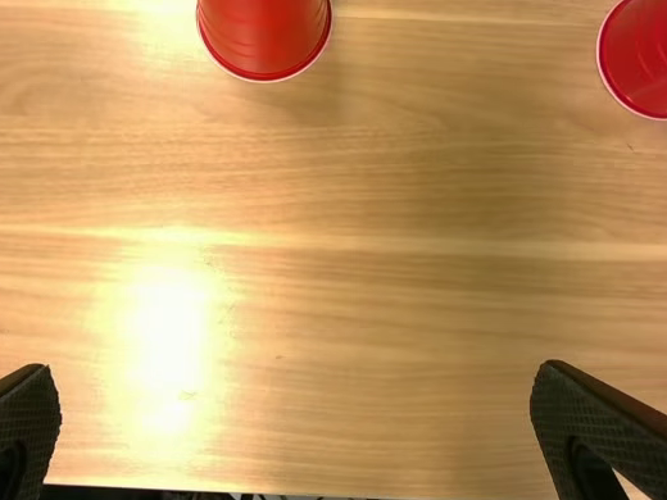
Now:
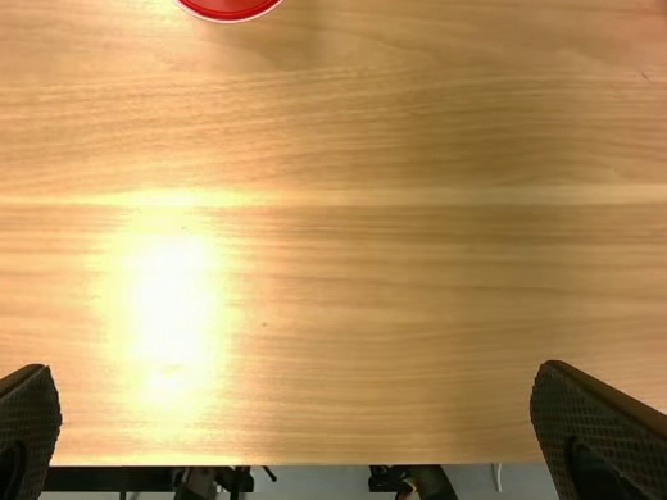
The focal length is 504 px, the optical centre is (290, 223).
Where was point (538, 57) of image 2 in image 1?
[535, 125]
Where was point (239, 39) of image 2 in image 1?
[269, 97]
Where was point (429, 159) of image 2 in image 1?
[435, 212]
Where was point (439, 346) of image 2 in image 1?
[440, 386]
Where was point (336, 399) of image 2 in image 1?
[342, 433]
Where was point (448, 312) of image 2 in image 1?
[449, 354]
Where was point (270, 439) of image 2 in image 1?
[277, 468]
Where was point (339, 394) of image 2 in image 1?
[344, 428]
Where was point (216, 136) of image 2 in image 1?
[243, 182]
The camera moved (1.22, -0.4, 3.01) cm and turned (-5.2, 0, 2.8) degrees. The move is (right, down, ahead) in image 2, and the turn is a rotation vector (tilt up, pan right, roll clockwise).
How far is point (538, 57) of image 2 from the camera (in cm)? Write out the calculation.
Same point in image 1: (535, 125)
Lens distortion: small
With the camera's turn undone = (535, 125) rotated by (5.2, 0, -2.8) degrees = (534, 64)
Shift in y = 64 - 57 = 7 px, too small to triangulate
Depth by eye ≈ 31.8 cm
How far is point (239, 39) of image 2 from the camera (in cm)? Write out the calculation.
Same point in image 1: (269, 97)
Lens distortion: small
With the camera's turn undone = (269, 97) rotated by (5.2, 0, -2.8) degrees = (261, 48)
Shift in x = 261 - 239 = 22 px
Pixels from centre = 261 - 290 = -29 px
Depth = (focal length * move right - pixels from centre * move ahead) / shift = (504 * 1.22 - (-29) * 3.01) / 22 = (614.88 - (-87.29)) / 22 = 702.17 / 22 = 31.9 cm
